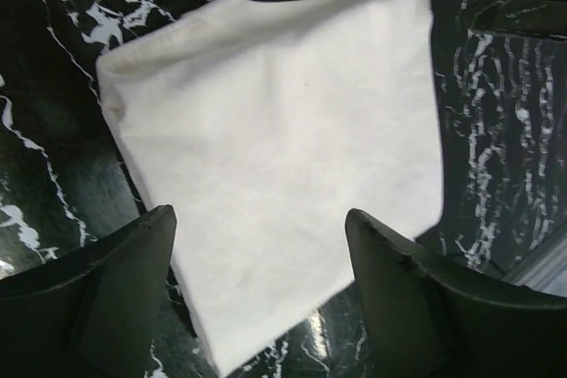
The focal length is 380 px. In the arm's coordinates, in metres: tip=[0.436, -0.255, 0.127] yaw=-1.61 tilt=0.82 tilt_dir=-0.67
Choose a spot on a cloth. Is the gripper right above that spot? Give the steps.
Cloth: at (267, 119)
Spot straight below the gripper: (183, 174)
Error right in the image ~ 0.054 m
Error up in the image ~ 0.029 m
Image right, in the arm's axes = (cos(yaw), sin(yaw)) = (cos(-1.61), sin(-1.61)) = (-0.039, -0.999)
Image up, in the arm's axes = (-sin(yaw), cos(yaw)) = (0.999, -0.039)
Move = error right * image right + error up * image up = 0.054 * (-0.039, -0.999) + 0.029 * (0.999, -0.039) = (0.027, -0.055) m
New position = tip + move = (0.436, -0.255) + (0.027, -0.055) = (0.463, -0.310) m
Distance to move = sqrt(0.027**2 + (-0.055)**2) = 0.061 m
Lined up (within 0.02 m)? 0.061 >= 0.02, so no
